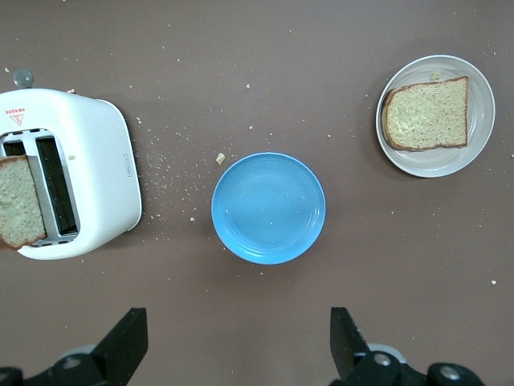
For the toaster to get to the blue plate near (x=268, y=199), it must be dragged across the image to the right.
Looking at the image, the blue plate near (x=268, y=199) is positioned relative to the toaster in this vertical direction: down.
